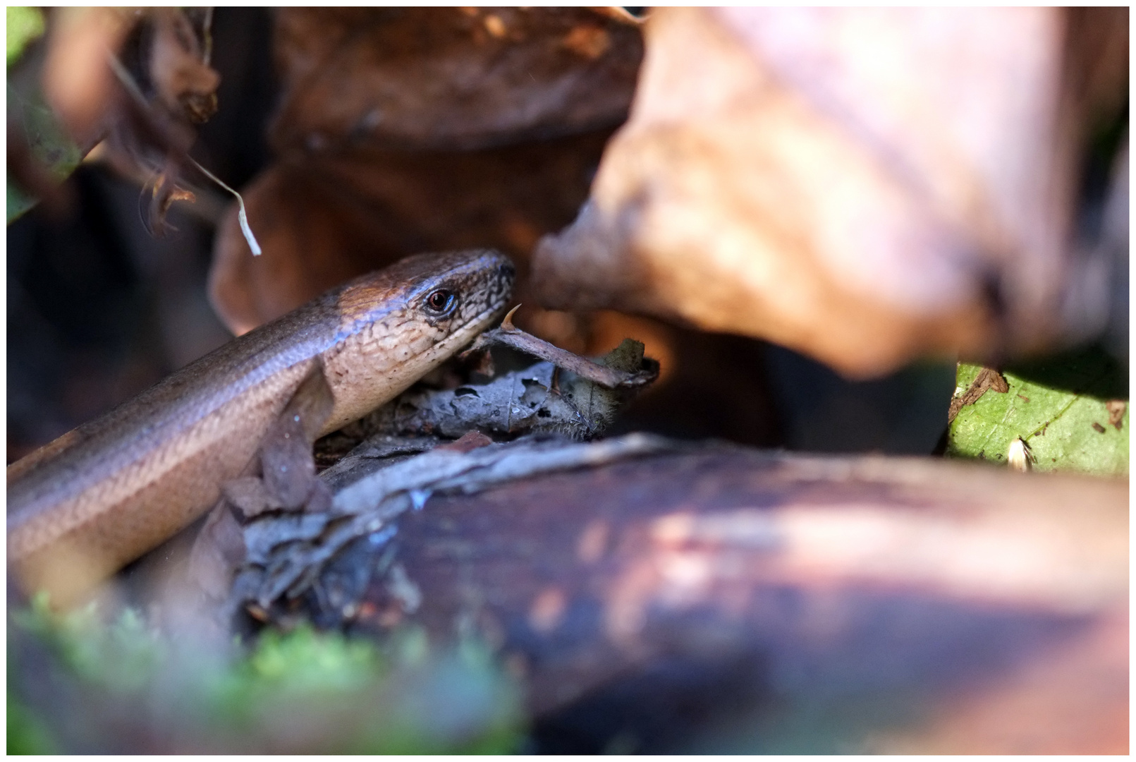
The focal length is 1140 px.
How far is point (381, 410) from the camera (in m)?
0.11
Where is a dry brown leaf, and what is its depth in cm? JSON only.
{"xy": [842, 181], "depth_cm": 7.5}
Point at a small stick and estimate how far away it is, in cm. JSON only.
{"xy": [559, 357], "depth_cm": 9.8}
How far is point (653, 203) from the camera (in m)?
0.08
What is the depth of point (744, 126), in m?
0.08
